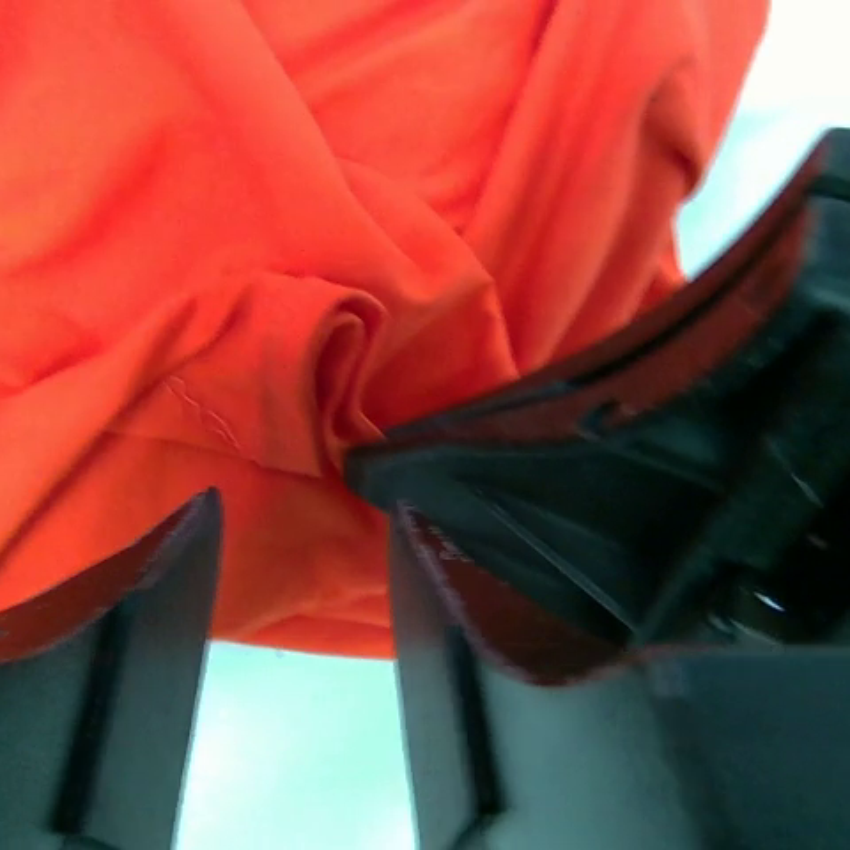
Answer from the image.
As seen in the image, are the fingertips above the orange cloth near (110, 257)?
no
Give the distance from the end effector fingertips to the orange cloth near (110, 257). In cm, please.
9.3
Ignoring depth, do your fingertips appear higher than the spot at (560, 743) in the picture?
yes
